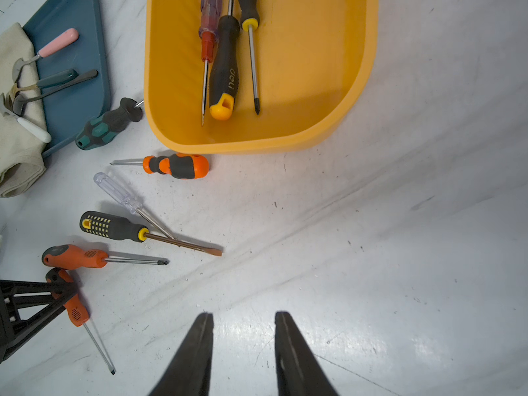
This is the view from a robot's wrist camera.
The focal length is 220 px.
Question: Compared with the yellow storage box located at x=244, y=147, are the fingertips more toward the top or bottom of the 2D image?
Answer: Bottom.

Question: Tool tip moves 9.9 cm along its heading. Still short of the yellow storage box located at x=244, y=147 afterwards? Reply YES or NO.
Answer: NO.

